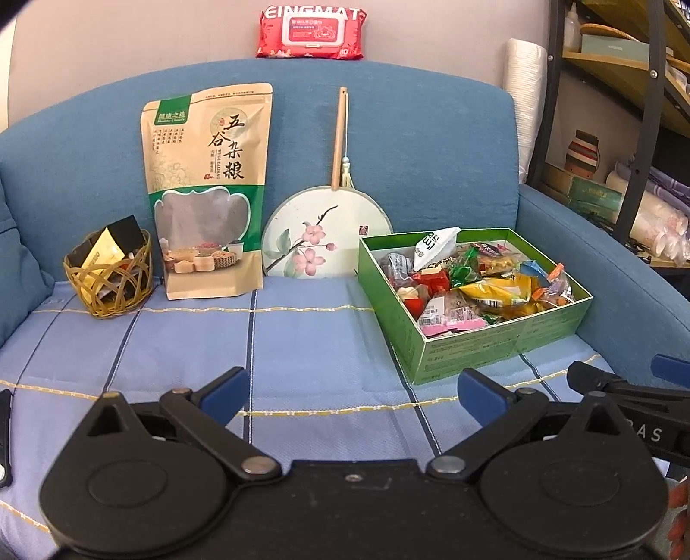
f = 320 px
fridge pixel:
not in the image
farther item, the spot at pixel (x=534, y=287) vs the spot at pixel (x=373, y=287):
spot at pixel (x=373, y=287)
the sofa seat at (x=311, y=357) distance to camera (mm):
342
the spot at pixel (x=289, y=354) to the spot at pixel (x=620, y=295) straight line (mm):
429
